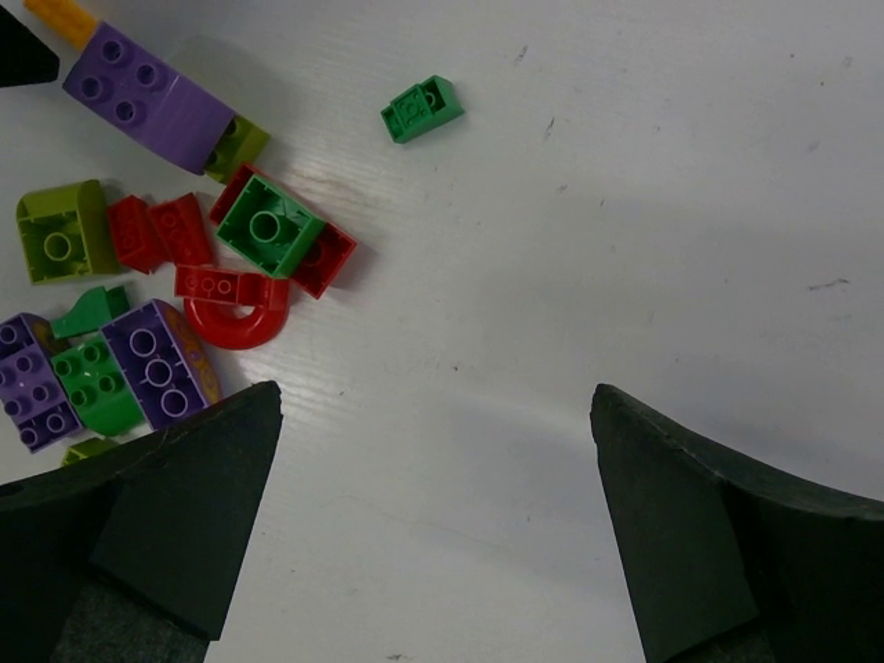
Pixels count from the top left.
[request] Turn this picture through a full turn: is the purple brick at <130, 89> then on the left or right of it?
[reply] Left.
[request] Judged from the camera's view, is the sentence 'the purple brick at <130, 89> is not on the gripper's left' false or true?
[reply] False.
